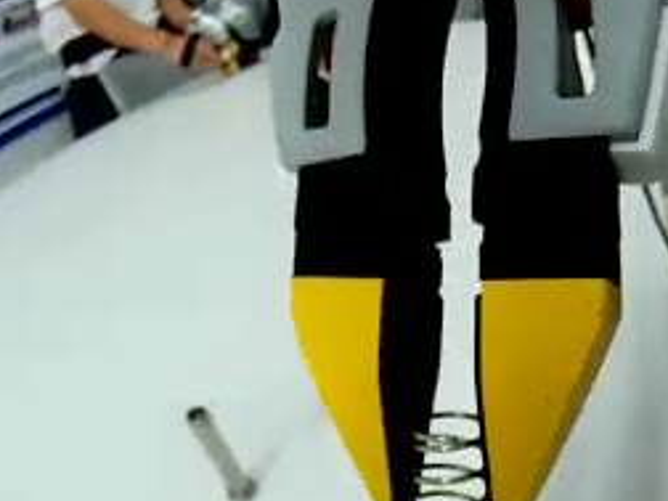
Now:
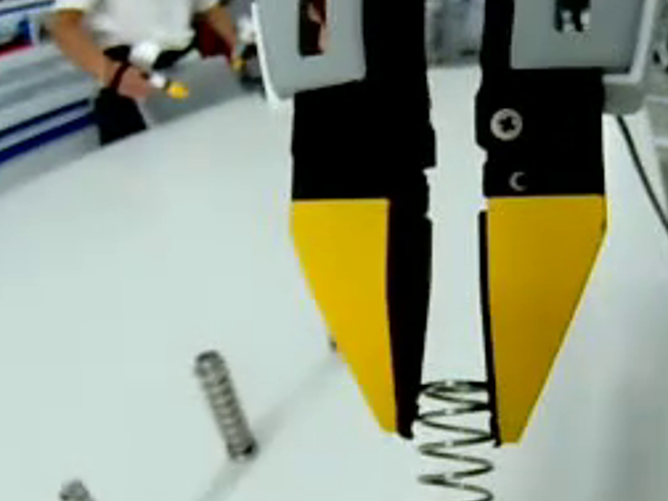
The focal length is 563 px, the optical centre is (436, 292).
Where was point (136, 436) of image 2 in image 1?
[140, 483]
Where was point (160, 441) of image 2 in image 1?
[164, 488]
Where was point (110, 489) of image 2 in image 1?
out of view
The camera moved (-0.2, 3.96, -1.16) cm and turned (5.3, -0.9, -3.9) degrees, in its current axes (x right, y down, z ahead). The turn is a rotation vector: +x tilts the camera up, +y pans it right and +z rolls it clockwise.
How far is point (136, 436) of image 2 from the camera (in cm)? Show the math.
In image 1: (140, 483)
Lens distortion: too large to triangulate
Depth: about 27.1 cm
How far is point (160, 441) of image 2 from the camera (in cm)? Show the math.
In image 1: (164, 488)
Lens distortion: too large to triangulate
Depth: about 26.8 cm
